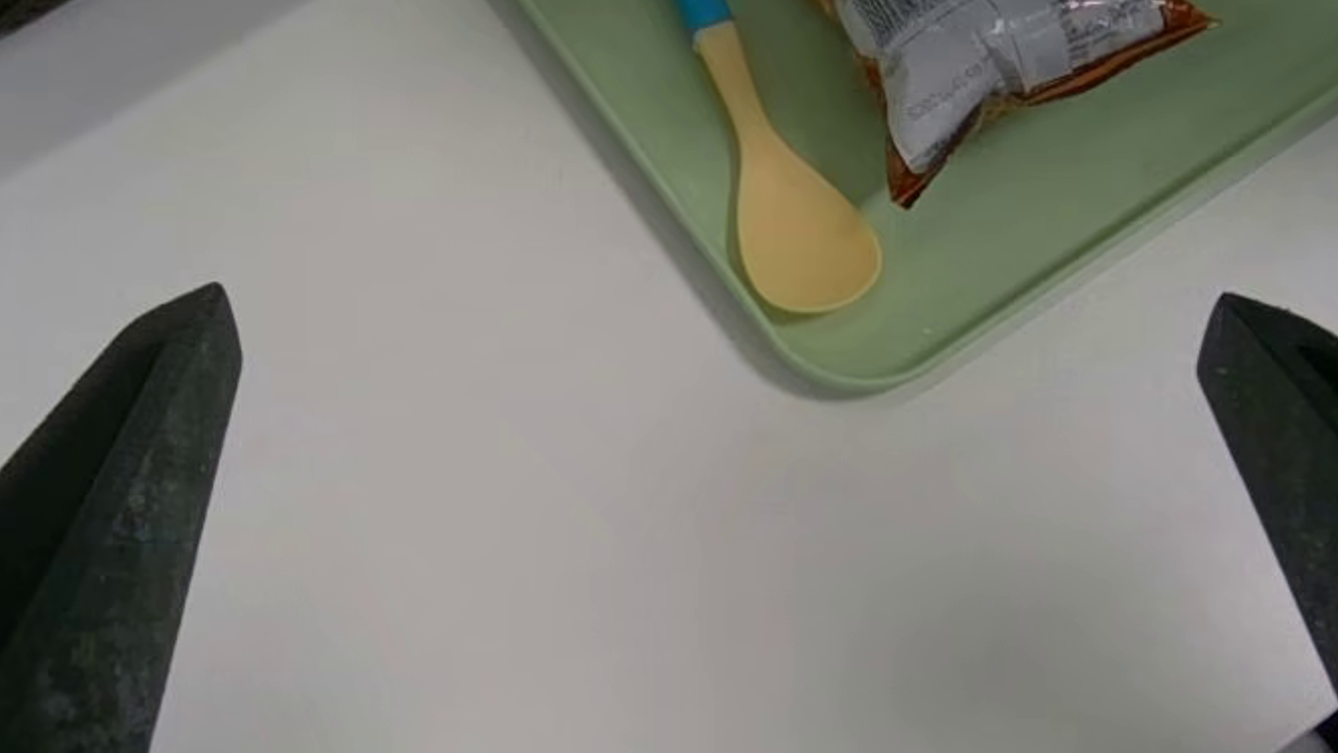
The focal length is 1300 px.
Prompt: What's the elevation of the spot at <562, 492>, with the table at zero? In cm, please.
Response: about 0.0 centimeters

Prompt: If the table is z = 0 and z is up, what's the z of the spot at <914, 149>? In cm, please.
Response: about 3.5 centimeters

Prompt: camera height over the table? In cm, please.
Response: about 38.0 centimeters

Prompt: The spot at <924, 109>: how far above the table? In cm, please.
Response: about 4.3 centimeters

